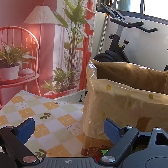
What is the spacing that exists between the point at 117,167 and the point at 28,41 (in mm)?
823

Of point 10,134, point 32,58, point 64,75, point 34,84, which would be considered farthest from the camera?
point 64,75

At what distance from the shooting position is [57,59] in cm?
95.2

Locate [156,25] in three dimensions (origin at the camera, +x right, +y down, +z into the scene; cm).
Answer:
(74.9, -58.4, 111.4)

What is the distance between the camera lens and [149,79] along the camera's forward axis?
0.42 meters

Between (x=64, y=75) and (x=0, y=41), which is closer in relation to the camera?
(x=0, y=41)

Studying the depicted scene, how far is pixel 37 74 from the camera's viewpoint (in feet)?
2.89

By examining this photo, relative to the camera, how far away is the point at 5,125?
388 millimetres

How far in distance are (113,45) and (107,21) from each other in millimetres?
498

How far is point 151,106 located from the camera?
0.800 feet

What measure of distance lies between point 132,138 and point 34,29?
2.675ft

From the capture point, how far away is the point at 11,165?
48mm

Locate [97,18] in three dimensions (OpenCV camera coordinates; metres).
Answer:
(0.184, -0.777, 1.464)

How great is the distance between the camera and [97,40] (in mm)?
1612

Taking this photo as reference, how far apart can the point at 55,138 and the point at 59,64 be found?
26.83 inches

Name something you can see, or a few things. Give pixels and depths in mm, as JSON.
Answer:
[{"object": "checkered flower-print cloth", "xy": [44, 110], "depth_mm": 499}]

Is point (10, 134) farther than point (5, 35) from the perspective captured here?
No

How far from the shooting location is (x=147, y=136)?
8.9 centimetres
